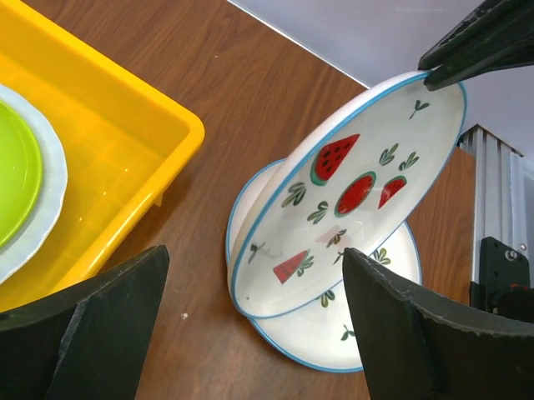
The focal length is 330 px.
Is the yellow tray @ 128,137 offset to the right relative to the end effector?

no

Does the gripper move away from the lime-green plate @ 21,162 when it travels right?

yes

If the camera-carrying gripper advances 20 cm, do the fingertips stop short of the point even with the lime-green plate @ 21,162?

no

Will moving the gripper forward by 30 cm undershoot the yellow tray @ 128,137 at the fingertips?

no

